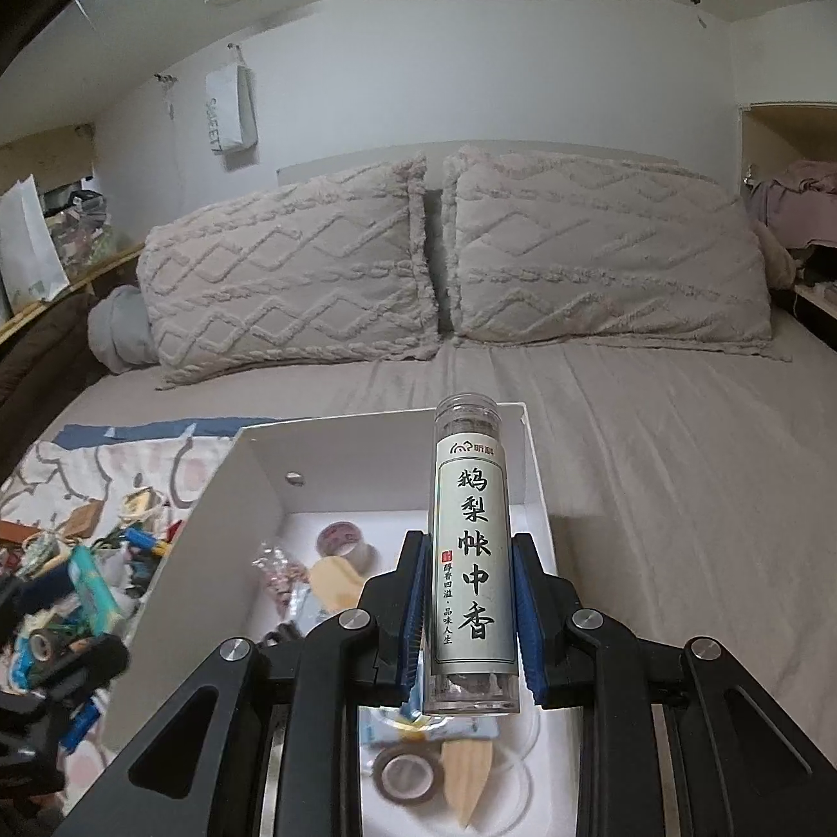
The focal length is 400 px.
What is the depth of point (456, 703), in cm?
7.8
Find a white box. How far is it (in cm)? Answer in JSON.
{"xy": [364, 469], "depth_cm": 35.0}
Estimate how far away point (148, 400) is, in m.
0.658
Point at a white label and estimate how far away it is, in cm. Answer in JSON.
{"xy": [474, 620], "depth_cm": 8.7}
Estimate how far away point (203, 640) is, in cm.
22.3
